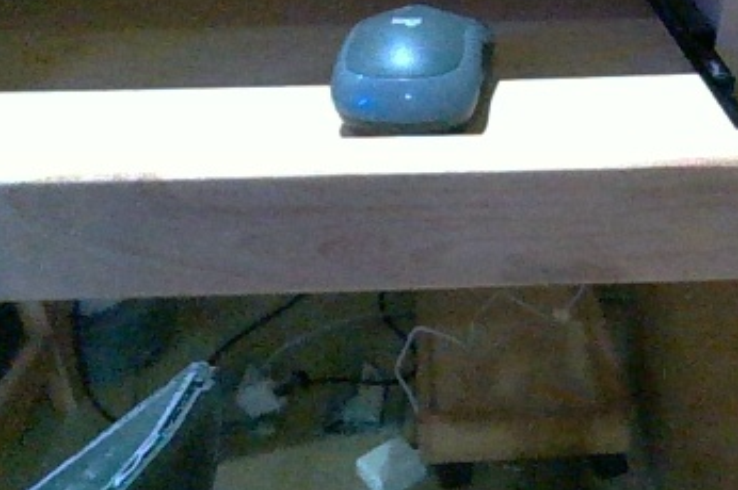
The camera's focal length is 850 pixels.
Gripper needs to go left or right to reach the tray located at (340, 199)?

Left

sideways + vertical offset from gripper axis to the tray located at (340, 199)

Left by 52 mm, down by 52 mm

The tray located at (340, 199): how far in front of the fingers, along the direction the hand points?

Roughly 140 mm

